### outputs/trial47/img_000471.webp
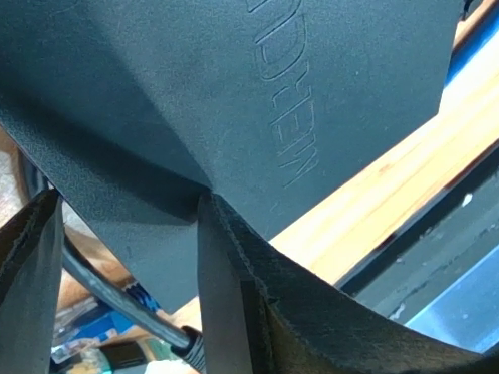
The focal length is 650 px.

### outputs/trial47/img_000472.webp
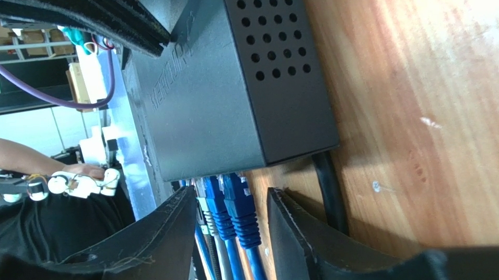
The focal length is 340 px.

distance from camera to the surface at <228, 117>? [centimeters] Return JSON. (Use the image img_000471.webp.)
{"result_cm": 12.8}
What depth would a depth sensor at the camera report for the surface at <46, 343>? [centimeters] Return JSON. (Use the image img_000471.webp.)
{"result_cm": 11.7}
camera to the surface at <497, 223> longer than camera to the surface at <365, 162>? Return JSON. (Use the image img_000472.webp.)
{"result": false}
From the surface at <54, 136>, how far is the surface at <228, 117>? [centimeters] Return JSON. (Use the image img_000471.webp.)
{"result_cm": 3.8}
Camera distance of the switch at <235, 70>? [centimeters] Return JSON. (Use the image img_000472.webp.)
{"result_cm": 9.2}
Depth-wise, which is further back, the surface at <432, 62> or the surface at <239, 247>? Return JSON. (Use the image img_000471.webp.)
{"result": "surface at <432, 62>"}
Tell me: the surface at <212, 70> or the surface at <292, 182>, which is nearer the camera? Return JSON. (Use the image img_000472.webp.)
{"result": "surface at <212, 70>"}
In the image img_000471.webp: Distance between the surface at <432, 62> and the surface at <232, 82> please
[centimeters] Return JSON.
{"result_cm": 6.9}
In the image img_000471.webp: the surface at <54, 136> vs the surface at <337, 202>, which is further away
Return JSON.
{"result": "surface at <337, 202>"}
